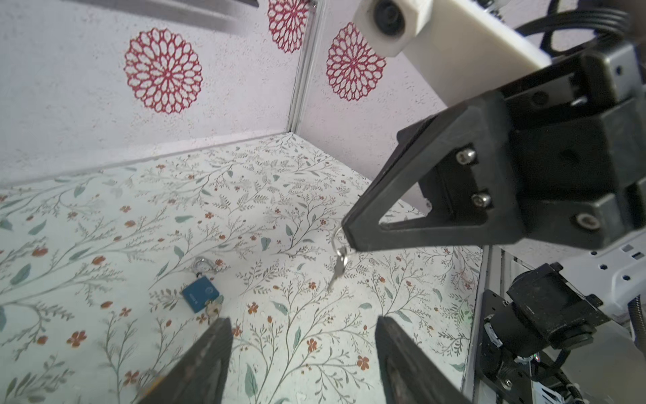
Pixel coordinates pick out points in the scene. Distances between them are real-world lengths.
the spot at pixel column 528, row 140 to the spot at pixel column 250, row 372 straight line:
0.324 metres
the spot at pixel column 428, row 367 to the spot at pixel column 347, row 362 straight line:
0.296 metres
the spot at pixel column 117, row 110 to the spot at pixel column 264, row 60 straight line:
0.413 metres
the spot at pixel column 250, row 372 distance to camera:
0.273 metres
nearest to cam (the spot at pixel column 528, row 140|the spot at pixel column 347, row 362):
the spot at pixel column 528, row 140
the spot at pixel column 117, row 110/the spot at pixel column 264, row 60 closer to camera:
the spot at pixel column 117, row 110
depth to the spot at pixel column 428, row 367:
0.063 metres
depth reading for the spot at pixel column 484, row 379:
0.333 metres
